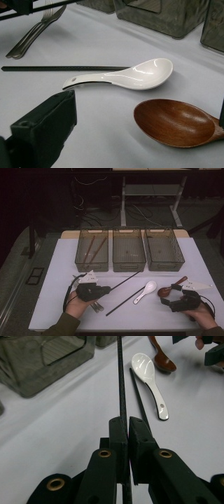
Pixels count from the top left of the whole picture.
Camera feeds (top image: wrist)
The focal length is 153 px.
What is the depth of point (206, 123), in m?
0.120
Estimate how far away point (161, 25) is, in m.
0.225
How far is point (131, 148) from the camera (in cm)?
12.7
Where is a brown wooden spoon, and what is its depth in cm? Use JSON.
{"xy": [174, 122], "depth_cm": 12.6}
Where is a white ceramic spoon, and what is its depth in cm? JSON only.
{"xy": [124, 75], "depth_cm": 17.3}
